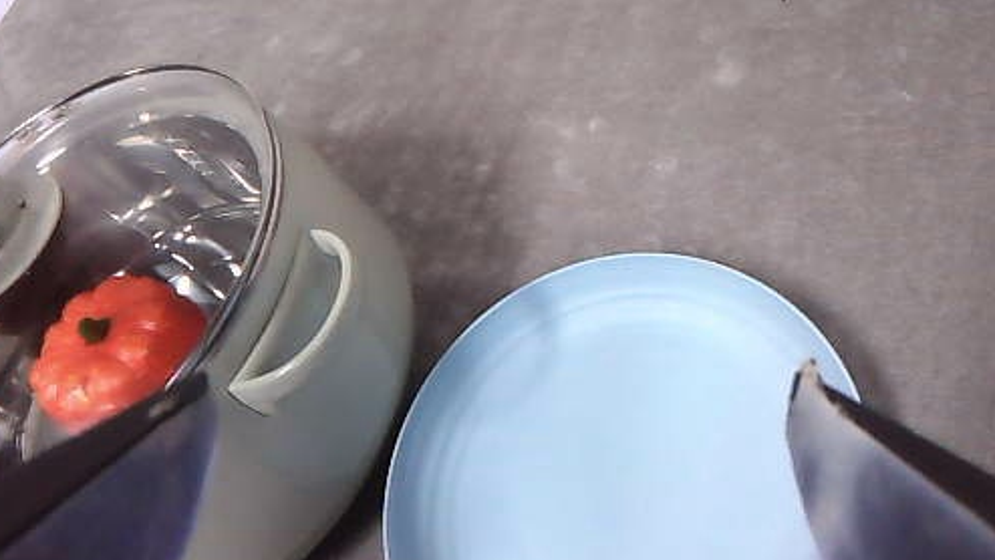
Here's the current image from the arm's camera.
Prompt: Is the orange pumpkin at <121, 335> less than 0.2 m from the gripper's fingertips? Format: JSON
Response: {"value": false}

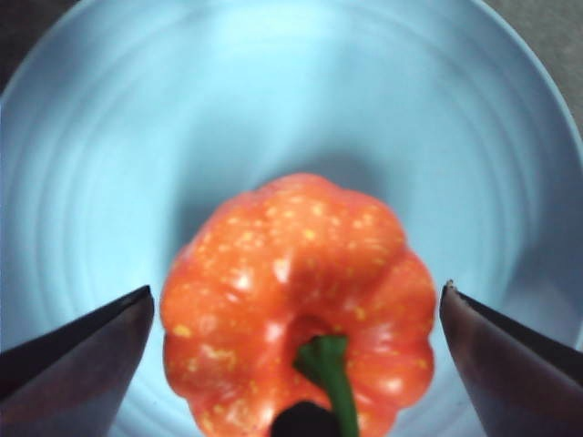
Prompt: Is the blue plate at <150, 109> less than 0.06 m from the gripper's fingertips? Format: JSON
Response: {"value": false}

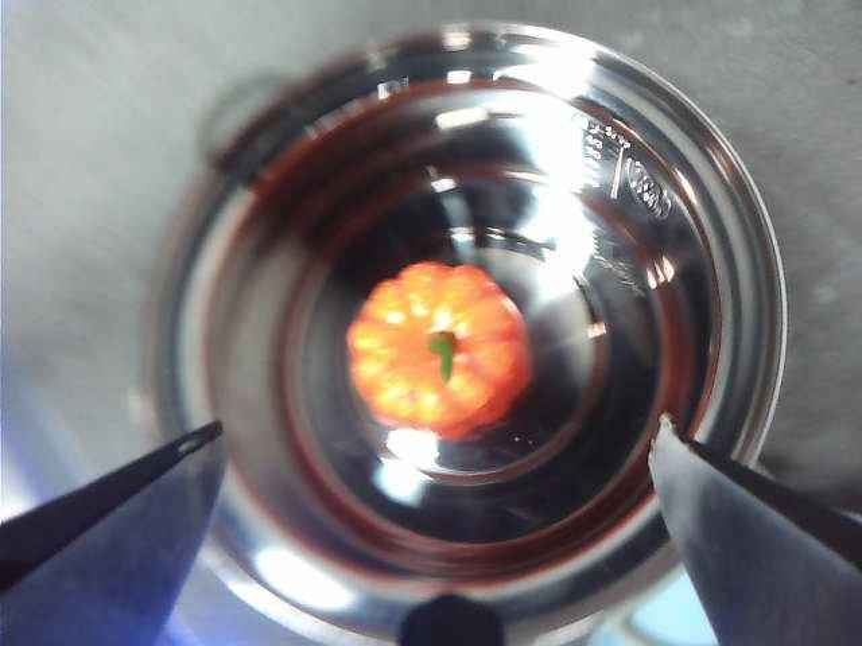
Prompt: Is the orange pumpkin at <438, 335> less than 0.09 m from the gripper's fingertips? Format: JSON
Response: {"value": false}

